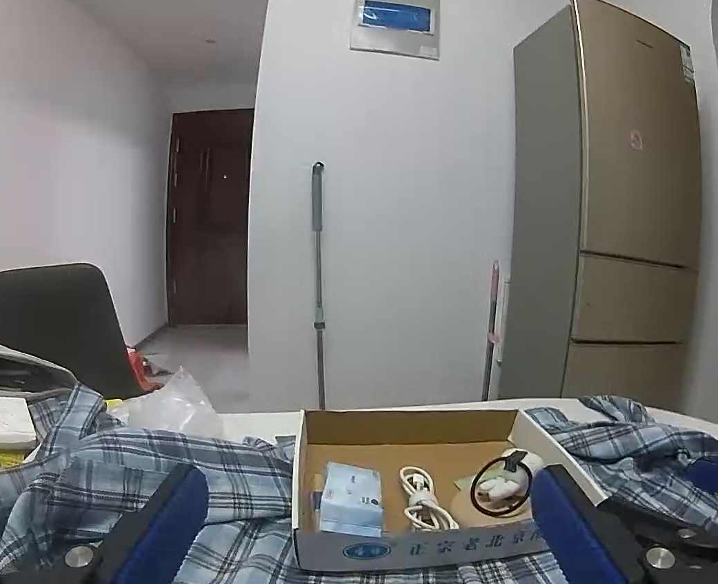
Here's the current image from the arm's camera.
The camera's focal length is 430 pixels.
Okay, how far behind the surface at <470, 176> does the surface at <206, 307> sit? 2.52 m
How far away does the surface at <130, 96> sit from the point where this was shot? 2.75 m
What's the distance from my viewpoint to the surface at <107, 257>? 2.66 m
How far is the surface at <376, 21> from me, looking through this camera? 1.35 m
